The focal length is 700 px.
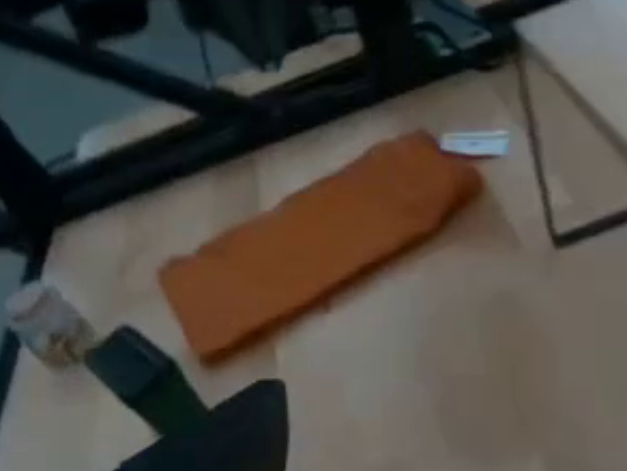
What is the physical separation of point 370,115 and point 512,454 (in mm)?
386

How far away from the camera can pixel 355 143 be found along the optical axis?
618mm

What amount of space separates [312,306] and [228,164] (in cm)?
24.4

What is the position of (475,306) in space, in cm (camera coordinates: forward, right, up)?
(41.7, 10.0, -4.4)

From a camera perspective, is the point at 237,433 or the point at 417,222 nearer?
the point at 237,433

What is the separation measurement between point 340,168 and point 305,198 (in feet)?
0.191

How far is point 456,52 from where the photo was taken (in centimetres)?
63.7

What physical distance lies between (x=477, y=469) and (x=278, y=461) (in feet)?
0.865

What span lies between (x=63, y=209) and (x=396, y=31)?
1.165 feet

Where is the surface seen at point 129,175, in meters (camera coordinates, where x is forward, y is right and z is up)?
(0.687, -0.171, 0.055)

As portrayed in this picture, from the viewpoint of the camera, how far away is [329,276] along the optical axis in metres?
0.475

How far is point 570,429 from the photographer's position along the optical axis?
329 millimetres

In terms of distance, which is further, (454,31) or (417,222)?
(454,31)

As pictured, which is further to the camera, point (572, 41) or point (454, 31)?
point (454, 31)

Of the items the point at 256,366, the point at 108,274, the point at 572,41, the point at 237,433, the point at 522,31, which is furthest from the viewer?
the point at 108,274

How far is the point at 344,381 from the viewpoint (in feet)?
1.343

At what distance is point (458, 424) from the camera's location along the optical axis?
35.7 cm

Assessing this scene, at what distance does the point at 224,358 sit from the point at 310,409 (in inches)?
3.38

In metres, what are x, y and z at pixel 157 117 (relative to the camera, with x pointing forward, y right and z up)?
(0.774, -0.162, 0.124)

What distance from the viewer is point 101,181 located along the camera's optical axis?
69.6 cm

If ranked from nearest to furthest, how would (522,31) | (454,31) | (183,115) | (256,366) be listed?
(522,31) < (256,366) < (454,31) < (183,115)

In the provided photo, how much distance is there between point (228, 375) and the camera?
451mm

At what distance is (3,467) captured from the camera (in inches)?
18.22
